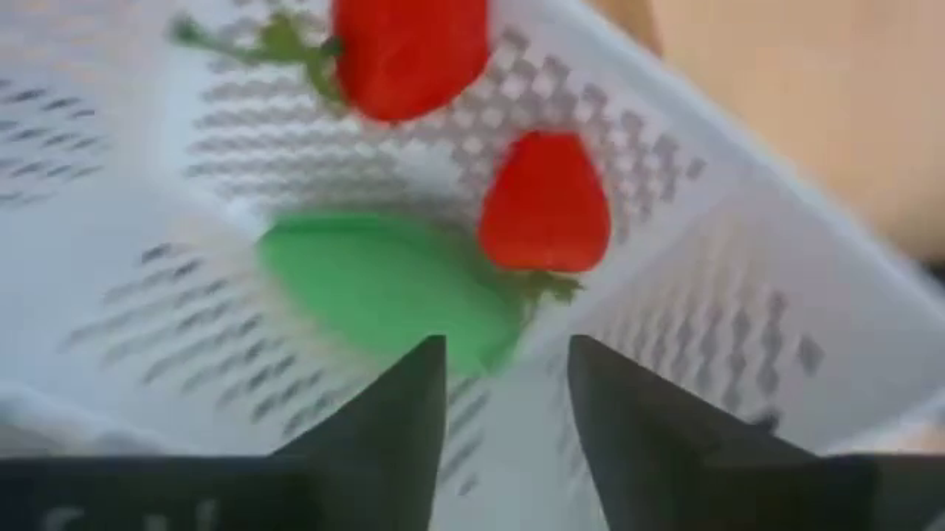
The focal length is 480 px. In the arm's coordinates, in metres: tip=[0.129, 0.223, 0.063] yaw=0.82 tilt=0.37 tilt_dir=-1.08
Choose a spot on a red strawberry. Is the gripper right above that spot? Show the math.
Red strawberry: at (547, 216)
Where the gripper would land: (522, 243)
Error right in the picture: about 0.006 m
Error up in the picture: about 0.008 m
Picture right, in the arm's axes = (cos(yaw), sin(yaw)) = (cos(0.82), sin(0.82)) = (0.682, 0.731)
Picture up, in the arm's axes = (-sin(yaw), cos(yaw)) = (-0.731, 0.682)
Move = error right * picture right + error up * picture up = 0.006 * (0.682, 0.731) + 0.008 * (-0.731, 0.682) = (-0.002, 0.010) m
Goal = tip + move = (0.129, 0.223) + (-0.002, 0.010) = (0.127, 0.233) m
Length of the move = sqrt((-0.002)^2 + 0.010^2) = 0.010 m
Lined up (within 0.02 m)? 0.010 < 0.02, so yes
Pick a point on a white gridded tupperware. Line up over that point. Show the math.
White gridded tupperware: at (166, 142)
Where the gripper would land: (522, 243)
Error right in the picture: about -0.124 m
Error up in the picture: about 0.013 m
Picture right, in the arm's axes = (cos(yaw), sin(yaw)) = (cos(0.82), sin(0.82)) = (0.682, 0.731)
Picture up, in the arm's axes = (-sin(yaw), cos(yaw)) = (-0.731, 0.682)
Move = error right * picture right + error up * picture up = -0.124 * (0.682, 0.731) + 0.013 * (-0.731, 0.682) = (-0.094, -0.082) m
Goal = tip + move = (0.129, 0.223) + (-0.094, -0.082) = (0.035, 0.141) m
Length of the move = sqrt((-0.094)^2 + (-0.082)^2) = 0.125 m
Lined up before the move (within 0.02 m)? 0.125 >= 0.02, so no
